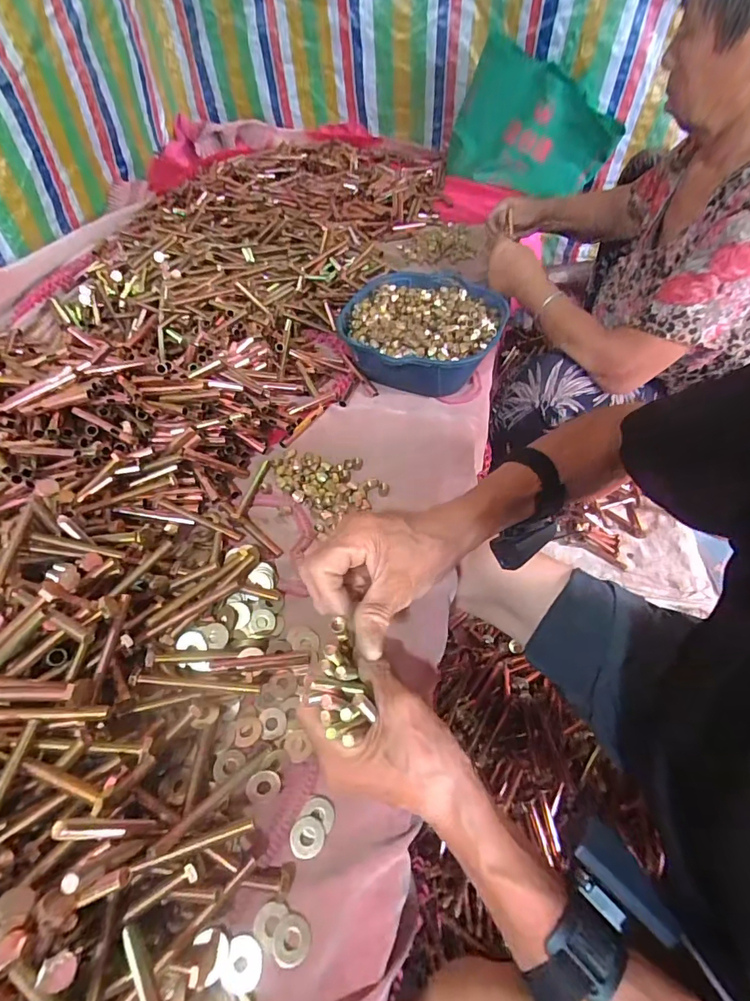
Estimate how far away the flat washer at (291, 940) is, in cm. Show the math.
Opposite edges: (288, 910), (288, 969)
Real span ≈ 3.9 cm
Apparent span = 969 - 910 = 59 px
Focal length ≈ 460 px
Distance from the camera = focal length * real span / apparent span = 460 * 3.9 / 59 = 30.4 cm
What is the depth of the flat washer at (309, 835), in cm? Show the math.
Opposite edges: (307, 815), (307, 860)
Real span ≈ 3.3 cm
Apparent span = 860 - 815 = 45 px
Distance from the camera = focal length * real span / apparent span = 460 * 3.3 / 45 = 33.7 cm
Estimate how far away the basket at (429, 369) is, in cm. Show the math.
Opposite edges: (336, 323), (506, 323)
Real span ≈ 25.7 cm
Apparent span = 506 - 336 = 170 px
Distance from the camera = focal length * real span / apparent span = 460 * 25.7 / 170 = 69.5 cm
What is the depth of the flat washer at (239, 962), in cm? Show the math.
Opposite edges: (251, 936), (235, 996)
Real span ≈ 4.0 cm
Apparent span = sqrt((251 - 235)^2 + (996 - 936)^2) = 62 px
Distance from the camera = focal length * real span / apparent span = 460 * 4.0 / 62 = 29.7 cm
